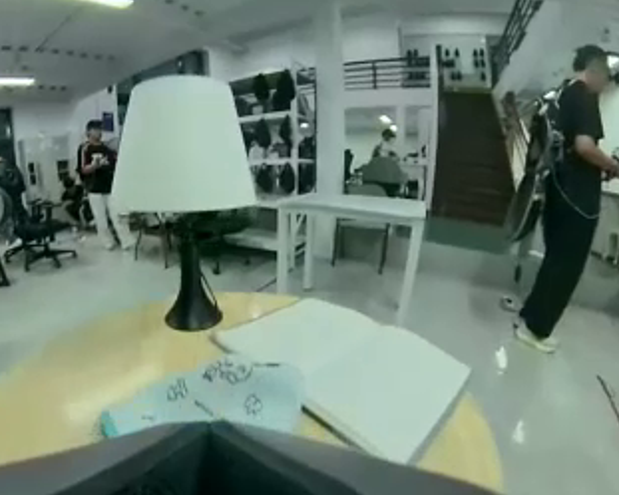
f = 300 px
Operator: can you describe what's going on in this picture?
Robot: a round wooden table holds a lamp, an open book with blank pages and a light blue patterned item, with a few people, shelves and a staircase in the big room behind it.
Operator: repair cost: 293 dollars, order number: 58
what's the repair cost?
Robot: 293 dollars
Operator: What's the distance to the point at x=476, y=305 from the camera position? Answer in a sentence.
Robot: Judging by eye, the point at x=476, y=305 is 2.43 m from the camera.
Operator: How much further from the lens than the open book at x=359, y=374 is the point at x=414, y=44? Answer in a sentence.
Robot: From the camera, the point at x=414, y=44 is more distant than the open book at x=359, y=374 by 3.83 m.
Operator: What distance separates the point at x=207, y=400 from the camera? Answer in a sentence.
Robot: In camera coordinates, the point at x=207, y=400 has a depth of 0.24 m.
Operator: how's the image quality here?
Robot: it's a bit soft and grainy, with a slight greenish tint.
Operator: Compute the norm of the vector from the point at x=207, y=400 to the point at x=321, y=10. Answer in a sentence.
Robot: Measured point to point, the point at x=207, y=400 and the point at x=321, y=10 are 3.54 m apart.
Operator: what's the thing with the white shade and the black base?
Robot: it's a table lamp.
